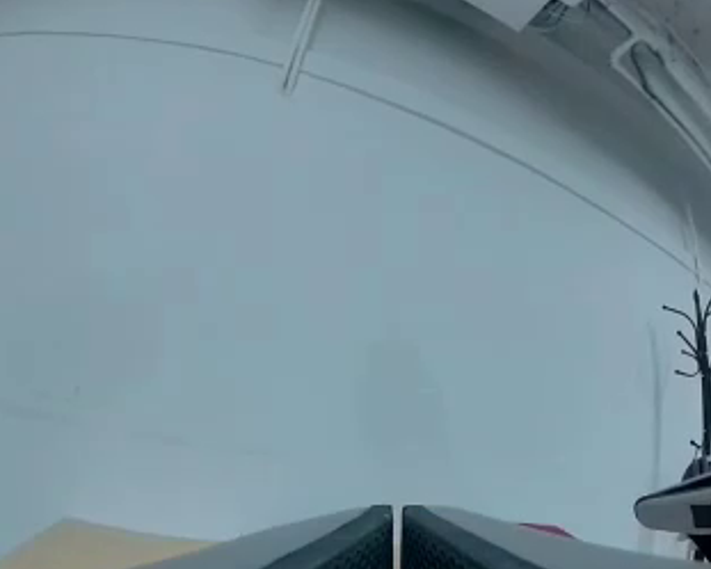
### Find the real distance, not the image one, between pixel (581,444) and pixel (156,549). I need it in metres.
About 1.288 m apart.

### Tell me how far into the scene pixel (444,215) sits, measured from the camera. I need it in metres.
Close to 1.080 m.

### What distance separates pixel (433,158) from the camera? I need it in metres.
It's about 1.147 m away.

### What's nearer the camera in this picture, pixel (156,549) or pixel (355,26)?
Looks like pixel (156,549).

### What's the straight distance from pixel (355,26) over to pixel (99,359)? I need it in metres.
Around 1.470 m, point to point.

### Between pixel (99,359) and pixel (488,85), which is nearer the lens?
The nearer one is pixel (99,359).

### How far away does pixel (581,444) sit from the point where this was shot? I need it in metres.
About 0.977 m from the camera.

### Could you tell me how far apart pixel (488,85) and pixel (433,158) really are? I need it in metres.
Around 0.647 m, point to point.

